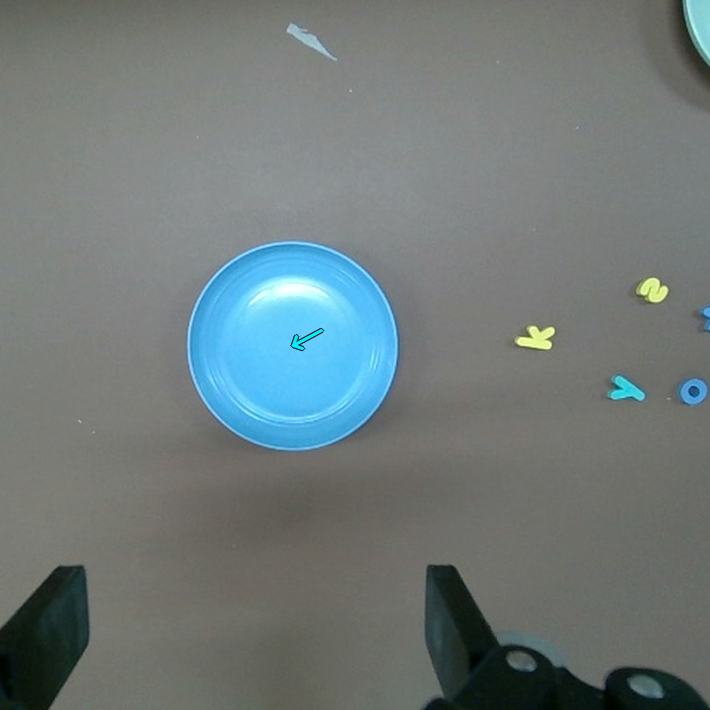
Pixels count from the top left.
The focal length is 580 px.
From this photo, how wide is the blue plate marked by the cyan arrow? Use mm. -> 198 millimeters
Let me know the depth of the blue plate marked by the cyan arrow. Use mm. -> 555 millimeters
